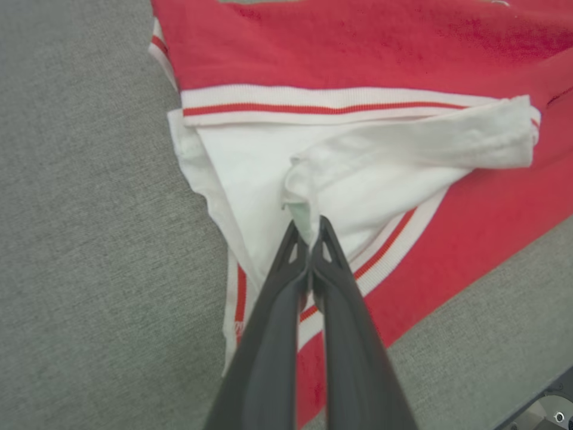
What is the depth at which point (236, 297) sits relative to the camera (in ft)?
0.451

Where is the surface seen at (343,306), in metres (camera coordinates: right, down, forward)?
(0.014, 0.022, 0.070)

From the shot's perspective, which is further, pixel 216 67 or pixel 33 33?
pixel 33 33

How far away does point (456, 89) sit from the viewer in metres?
0.147

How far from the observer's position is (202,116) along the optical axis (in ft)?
0.421

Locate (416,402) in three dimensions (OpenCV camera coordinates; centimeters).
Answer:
(6.5, 9.4, 14.3)

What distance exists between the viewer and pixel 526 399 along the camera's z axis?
0.149 meters

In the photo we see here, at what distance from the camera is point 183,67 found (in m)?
0.131

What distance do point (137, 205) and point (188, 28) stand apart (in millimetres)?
87

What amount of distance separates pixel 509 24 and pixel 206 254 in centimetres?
21.5

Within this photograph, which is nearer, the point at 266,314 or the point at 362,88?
the point at 266,314

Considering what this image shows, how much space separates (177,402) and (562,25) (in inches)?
11.65

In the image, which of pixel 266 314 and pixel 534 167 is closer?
pixel 266 314

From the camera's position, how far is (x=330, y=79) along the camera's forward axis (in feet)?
0.479

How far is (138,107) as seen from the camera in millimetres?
153

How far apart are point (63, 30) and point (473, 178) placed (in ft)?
0.799

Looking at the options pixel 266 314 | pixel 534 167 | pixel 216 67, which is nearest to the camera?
pixel 266 314

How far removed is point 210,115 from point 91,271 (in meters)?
0.092

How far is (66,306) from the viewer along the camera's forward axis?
0.137 meters

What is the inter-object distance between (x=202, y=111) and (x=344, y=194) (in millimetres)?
73

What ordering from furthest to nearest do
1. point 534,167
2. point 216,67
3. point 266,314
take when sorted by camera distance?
point 534,167
point 216,67
point 266,314

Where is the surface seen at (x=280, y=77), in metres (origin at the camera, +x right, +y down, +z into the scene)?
(-0.003, -0.068, 0.140)

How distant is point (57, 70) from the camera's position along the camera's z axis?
0.512 ft
